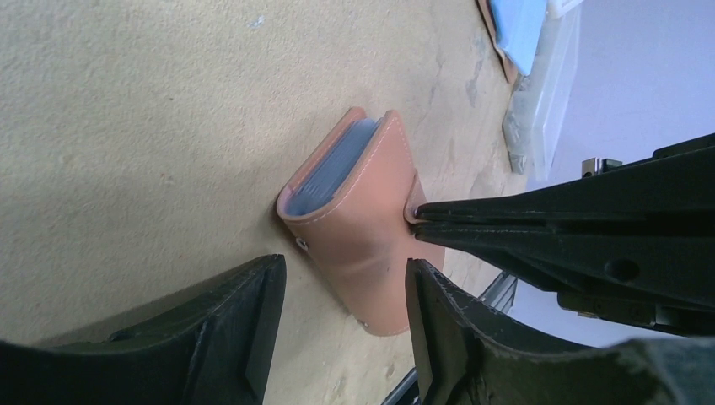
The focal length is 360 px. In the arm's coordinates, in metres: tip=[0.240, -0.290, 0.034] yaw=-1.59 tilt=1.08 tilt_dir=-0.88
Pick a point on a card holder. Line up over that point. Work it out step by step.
Card holder: at (351, 197)
Going straight down, the gripper lands at: (334, 262)
Offset right in the image ~ -0.002 m
Offset up in the image ~ 0.029 m
Image right, in the arm's axes = (cos(yaw), sin(yaw)) = (cos(-1.59), sin(-1.59)) = (-0.019, -1.000)
Image up, in the arm's axes = (-sin(yaw), cos(yaw)) = (1.000, -0.019)
Move = offset right * image right + offset up * image up = -0.002 * (-0.019, -1.000) + 0.029 * (1.000, -0.019) = (0.029, 0.001) m
New position = tip + move = (0.240, -0.290) + (0.029, 0.001) = (0.269, -0.289) m
Length of the move = sqrt(0.029**2 + 0.001**2) = 0.029 m
Already lined up (within 0.02 m)? 0.029 >= 0.02, so no
